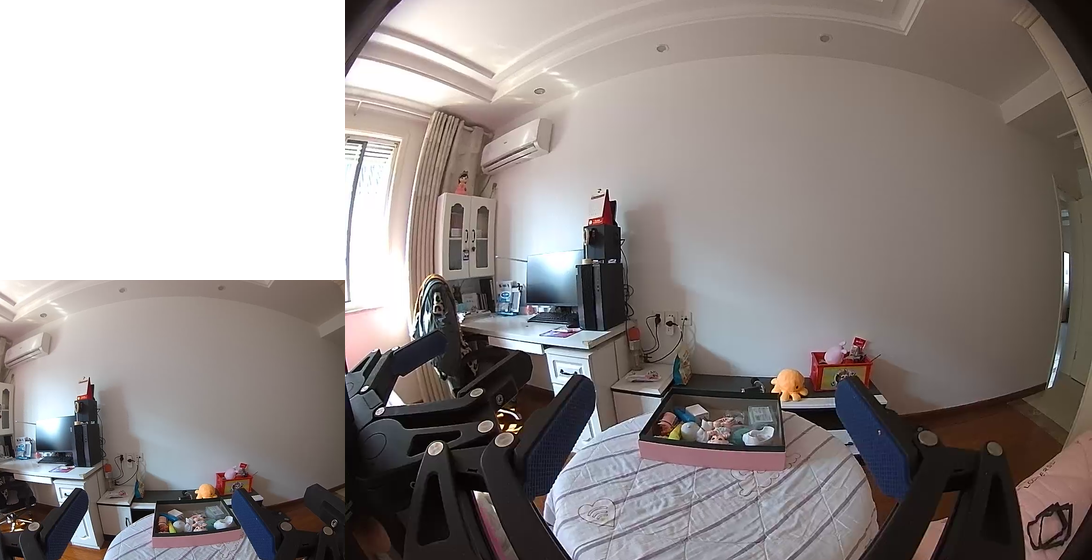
deeper of the pink box @ 194,540 and the white desk @ 49,473 = the white desk
deeper of pixel 236,366 and pixel 153,507 = pixel 236,366
deeper of pixel 241,505 and pixel 105,403 = pixel 105,403
deeper of pixel 174,510 and pixel 218,483 = pixel 218,483
range to pixel 40,324 = 1.65 m
